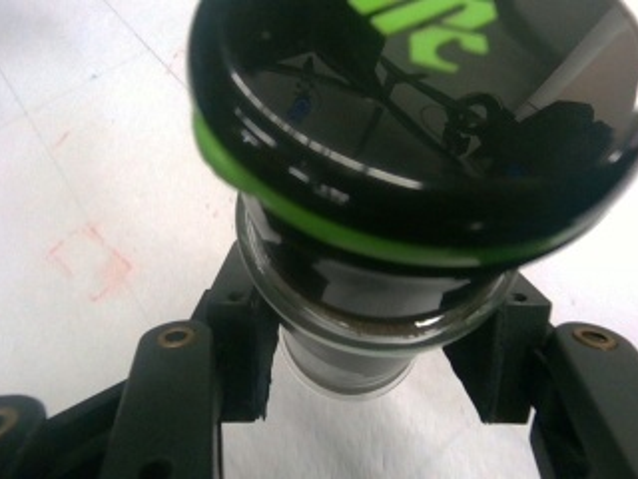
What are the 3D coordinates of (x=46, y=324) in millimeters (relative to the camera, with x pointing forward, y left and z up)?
(205, 130, -40)

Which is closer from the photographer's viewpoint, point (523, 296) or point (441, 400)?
point (523, 296)

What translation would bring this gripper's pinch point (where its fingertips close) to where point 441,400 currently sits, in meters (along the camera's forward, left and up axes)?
(0.062, -0.041, -0.058)

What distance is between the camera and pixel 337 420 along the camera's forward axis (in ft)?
0.571

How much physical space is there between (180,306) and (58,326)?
59 millimetres

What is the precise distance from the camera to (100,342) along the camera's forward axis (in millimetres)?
199

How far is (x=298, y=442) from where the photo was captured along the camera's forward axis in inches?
6.73

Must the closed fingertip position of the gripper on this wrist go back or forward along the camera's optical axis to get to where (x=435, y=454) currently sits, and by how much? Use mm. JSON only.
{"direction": "forward", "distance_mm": 53}

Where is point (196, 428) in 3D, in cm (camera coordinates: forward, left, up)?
(5.0, 1.4, -2.2)

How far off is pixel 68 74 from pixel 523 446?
0.341 meters

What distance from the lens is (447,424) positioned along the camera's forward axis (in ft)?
0.557

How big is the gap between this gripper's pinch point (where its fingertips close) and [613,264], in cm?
15.1

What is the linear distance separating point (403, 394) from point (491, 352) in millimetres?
110

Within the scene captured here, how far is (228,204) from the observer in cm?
23.1

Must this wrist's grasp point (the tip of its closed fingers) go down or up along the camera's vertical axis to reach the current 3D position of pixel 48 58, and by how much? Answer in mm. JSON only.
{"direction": "up", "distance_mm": 135}

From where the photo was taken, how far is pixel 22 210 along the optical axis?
24.0 cm

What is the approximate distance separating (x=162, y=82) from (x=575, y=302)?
0.883 ft

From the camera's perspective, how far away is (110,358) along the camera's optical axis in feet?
0.638

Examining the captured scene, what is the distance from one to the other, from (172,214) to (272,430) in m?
0.122

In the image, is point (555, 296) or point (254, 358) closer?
point (254, 358)

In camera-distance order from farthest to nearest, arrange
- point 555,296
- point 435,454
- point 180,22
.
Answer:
1. point 180,22
2. point 555,296
3. point 435,454

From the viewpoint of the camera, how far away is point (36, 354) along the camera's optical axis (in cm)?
19.8

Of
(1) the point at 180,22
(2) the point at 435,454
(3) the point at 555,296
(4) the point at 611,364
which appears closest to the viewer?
(4) the point at 611,364

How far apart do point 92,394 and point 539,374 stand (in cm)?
18.3

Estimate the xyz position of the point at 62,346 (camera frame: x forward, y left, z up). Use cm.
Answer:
(19.9, 11.8, -4.9)

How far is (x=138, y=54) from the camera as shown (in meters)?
0.300

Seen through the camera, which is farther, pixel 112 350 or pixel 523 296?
pixel 112 350
